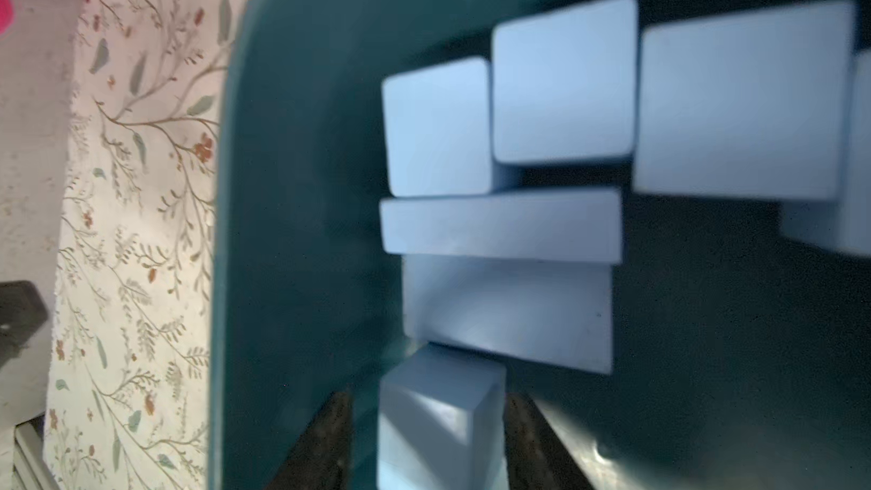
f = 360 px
The estimated width of the blue block near <562, 53> is 0.029 metres.
In camera coordinates, the blue block near <562, 53> has a depth of 0.076 metres.
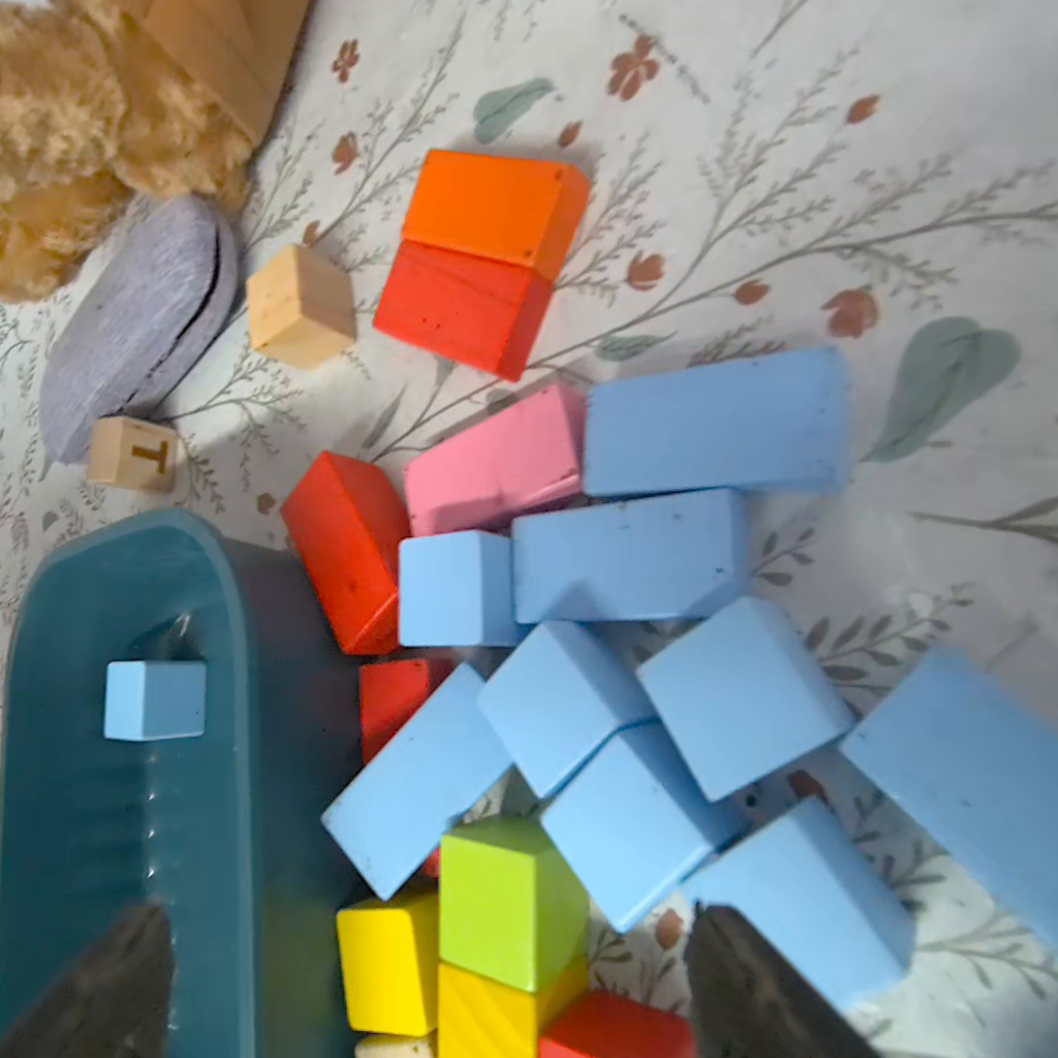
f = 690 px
The estimated width of the tan cube near <297, 293> is 0.040 metres.
In camera coordinates, the tan cube near <297, 293> has a depth of 0.253 metres.
